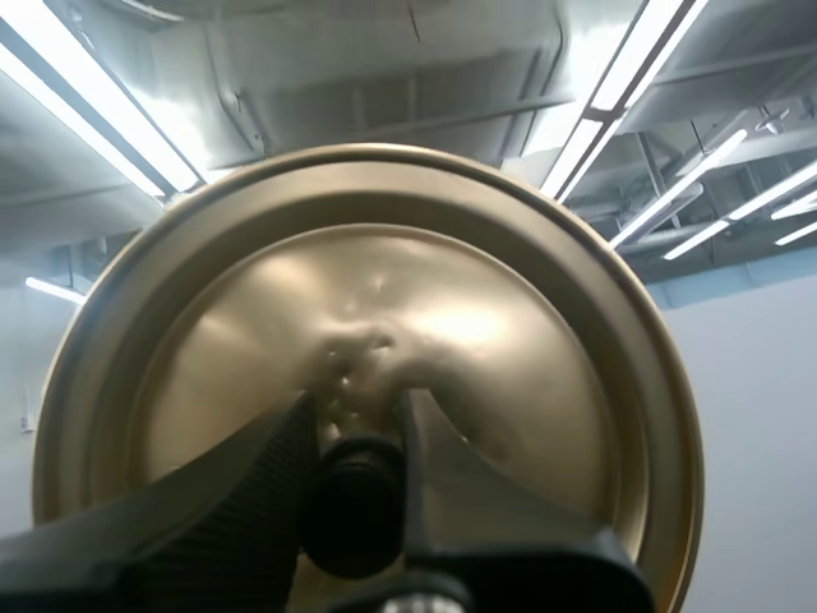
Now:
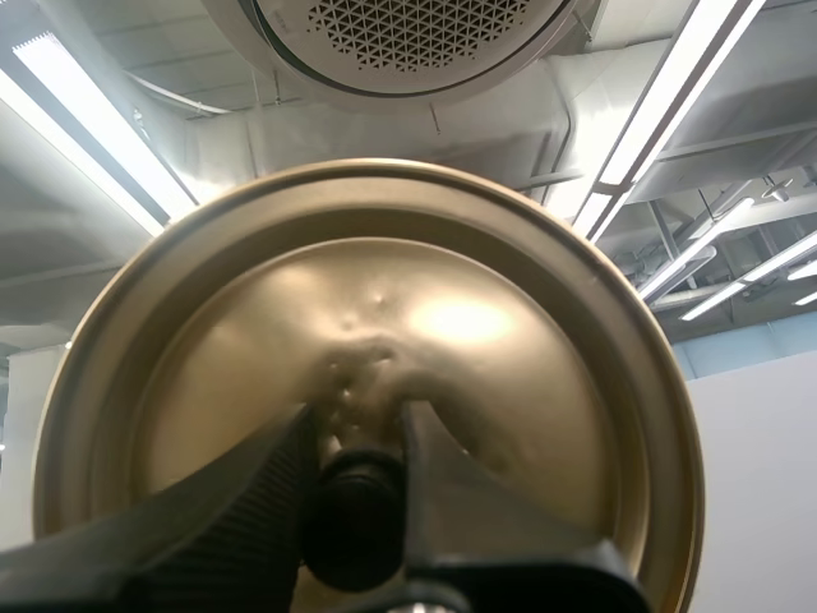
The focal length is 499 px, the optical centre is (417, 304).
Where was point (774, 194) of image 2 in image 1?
[768, 126]
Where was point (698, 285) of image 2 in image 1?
[682, 224]
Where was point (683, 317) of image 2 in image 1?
[665, 256]
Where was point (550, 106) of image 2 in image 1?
[542, 18]
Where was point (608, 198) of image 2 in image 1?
[598, 125]
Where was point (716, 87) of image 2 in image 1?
[722, 0]
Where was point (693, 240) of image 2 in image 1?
[681, 177]
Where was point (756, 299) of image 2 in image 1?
[737, 238]
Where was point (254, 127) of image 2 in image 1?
[215, 36]
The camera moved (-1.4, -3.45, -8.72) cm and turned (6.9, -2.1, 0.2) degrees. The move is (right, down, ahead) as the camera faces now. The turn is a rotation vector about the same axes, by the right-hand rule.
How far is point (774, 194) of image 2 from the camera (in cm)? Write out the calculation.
Match in image 1: (768, 126)
Lens distortion: small
Without the rotation = (768, 126) rotated by (-6.9, 2.1, -0.2) degrees = (782, 186)
Parallax in x = 782 - 774 = 8 px, too small to triangulate
Depth by eye ≈ 326.4 cm
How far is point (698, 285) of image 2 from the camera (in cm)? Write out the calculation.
Match in image 1: (682, 224)
Lens distortion: small
Without the rotation = (682, 224) rotated by (-6.9, 2.1, -0.2) degrees = (702, 283)
Parallax in x = 702 - 698 = 4 px, too small to triangulate
Depth by eye ≈ 552.3 cm
